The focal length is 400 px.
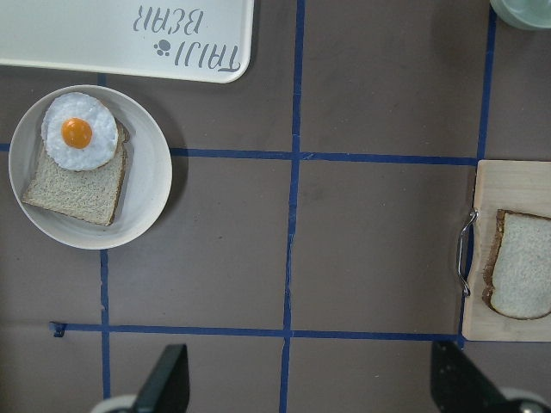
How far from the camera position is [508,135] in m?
0.505

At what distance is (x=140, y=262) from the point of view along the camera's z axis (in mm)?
526

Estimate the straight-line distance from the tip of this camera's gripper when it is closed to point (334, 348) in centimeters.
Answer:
40.9

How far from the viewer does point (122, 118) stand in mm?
500

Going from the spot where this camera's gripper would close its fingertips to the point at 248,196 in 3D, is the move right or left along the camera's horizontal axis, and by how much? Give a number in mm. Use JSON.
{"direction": "left", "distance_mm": 49}

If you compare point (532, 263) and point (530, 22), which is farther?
point (532, 263)

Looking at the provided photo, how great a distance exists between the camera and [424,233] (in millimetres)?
522

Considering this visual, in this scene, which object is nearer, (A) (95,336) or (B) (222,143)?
(B) (222,143)

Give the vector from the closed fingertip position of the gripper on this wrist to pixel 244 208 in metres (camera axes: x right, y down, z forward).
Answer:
(-0.053, -0.055, 0.356)

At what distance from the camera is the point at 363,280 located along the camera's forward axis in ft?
1.735

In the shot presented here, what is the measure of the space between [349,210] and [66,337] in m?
0.416

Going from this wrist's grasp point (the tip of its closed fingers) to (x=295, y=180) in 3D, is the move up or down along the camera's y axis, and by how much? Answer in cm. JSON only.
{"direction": "up", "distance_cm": 9.1}

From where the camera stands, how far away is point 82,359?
54.3 cm

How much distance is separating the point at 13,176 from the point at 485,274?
602mm

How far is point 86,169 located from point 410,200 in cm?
40.6

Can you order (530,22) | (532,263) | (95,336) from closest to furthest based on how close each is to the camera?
1. (530,22)
2. (532,263)
3. (95,336)

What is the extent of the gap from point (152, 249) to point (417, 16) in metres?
0.442

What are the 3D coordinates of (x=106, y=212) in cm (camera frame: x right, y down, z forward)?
(-21.3, 0.8, 49.8)

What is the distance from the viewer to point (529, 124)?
0.503 metres

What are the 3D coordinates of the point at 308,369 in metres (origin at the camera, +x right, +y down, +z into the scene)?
(0.043, 0.222, 0.545)

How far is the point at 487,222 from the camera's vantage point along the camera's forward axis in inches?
20.06

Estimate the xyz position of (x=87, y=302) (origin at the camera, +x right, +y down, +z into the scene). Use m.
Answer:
(-0.253, 0.128, 0.533)

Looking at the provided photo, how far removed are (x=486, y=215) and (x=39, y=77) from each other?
0.588 meters

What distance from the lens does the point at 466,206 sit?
518mm

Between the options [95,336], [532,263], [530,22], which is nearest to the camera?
[530,22]

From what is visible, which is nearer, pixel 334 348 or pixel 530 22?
pixel 530 22

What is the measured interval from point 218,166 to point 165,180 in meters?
0.067
